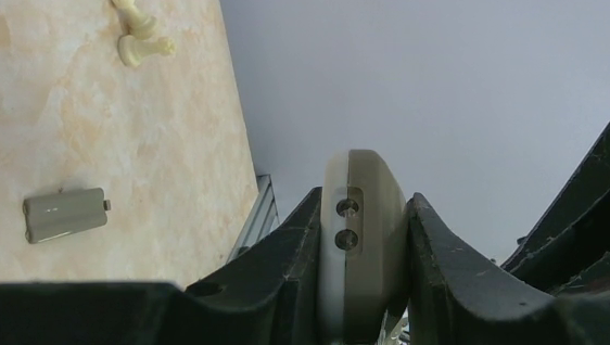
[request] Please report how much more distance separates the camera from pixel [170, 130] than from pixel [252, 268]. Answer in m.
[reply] 0.365 meters.
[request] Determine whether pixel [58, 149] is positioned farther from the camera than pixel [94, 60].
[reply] No.
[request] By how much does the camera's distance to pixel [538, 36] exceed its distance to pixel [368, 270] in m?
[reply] 0.564 meters.
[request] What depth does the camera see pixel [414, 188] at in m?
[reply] 0.781 meters.
